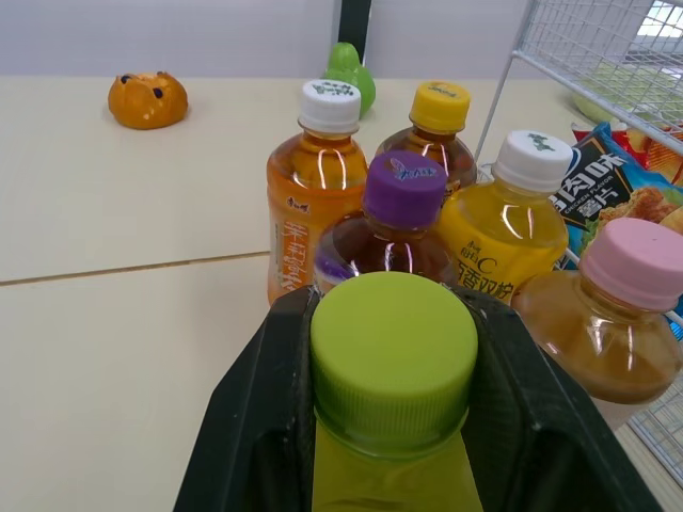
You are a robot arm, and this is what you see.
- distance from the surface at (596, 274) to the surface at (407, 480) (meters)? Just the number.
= 0.102
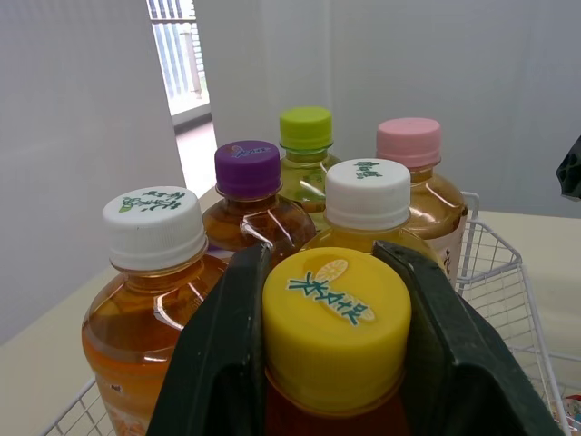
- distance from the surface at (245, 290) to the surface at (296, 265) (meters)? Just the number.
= 0.015
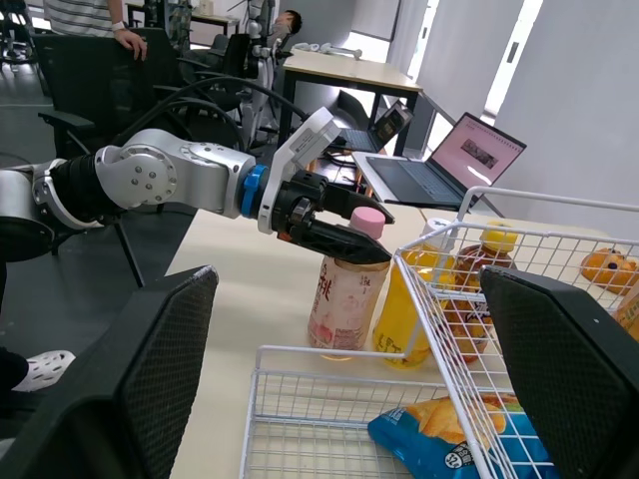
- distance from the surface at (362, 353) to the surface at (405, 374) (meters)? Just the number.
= 0.082
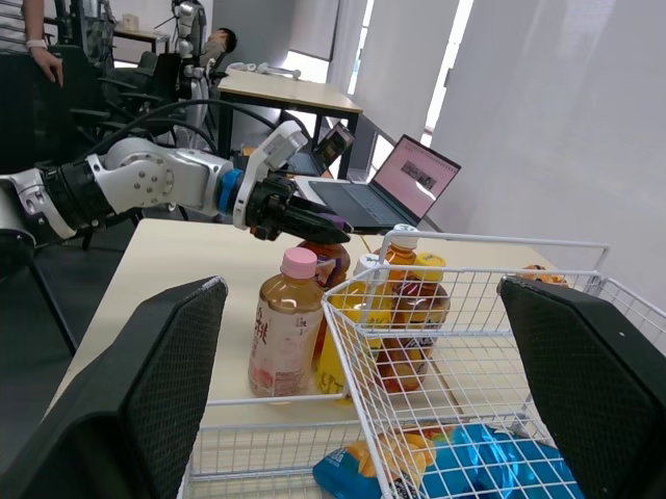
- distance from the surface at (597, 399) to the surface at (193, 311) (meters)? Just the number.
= 0.073
